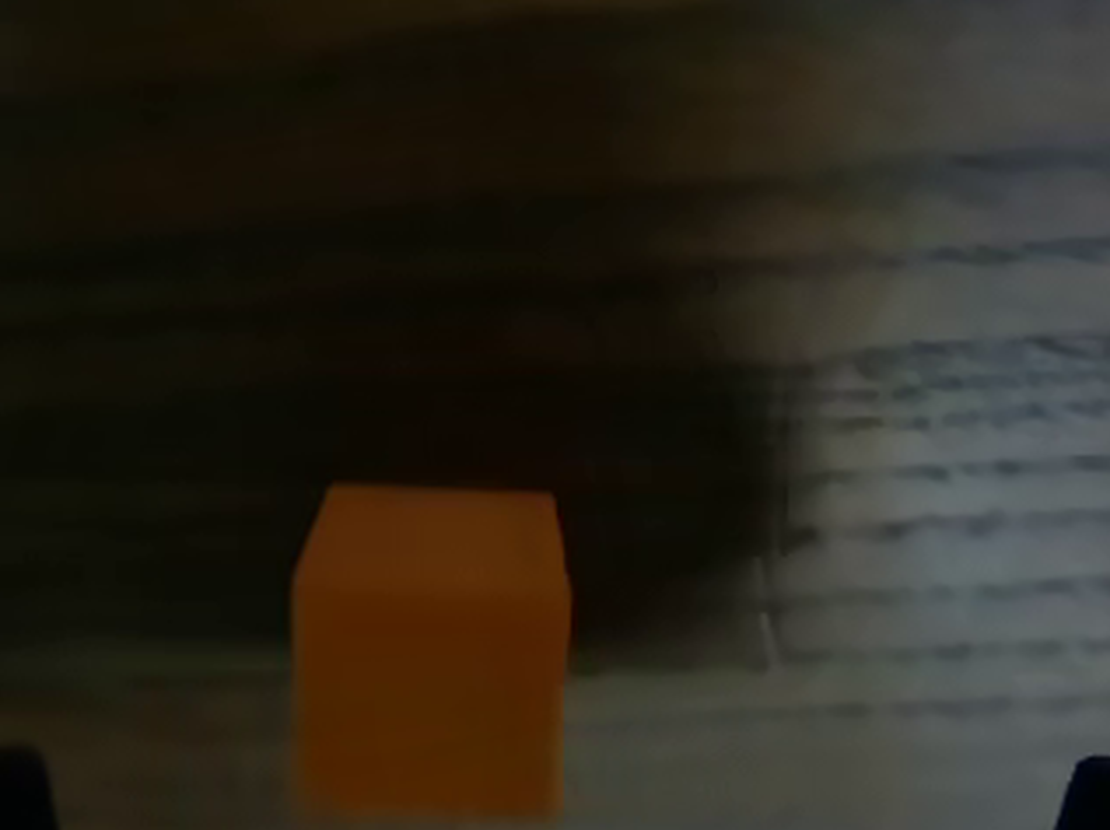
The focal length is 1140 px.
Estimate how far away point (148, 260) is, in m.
0.121
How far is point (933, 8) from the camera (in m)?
0.119
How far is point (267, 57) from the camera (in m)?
0.117
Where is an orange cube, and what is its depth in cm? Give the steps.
Pixel: (432, 646)
Edges: (292, 651), (569, 651)
Apparent span = 569 - 292 = 277 px
Actual span ≈ 2.5 cm
Distance from the camera = focal length * actual span / apparent span = 1140 * 2.5 / 277 = 10.3 cm
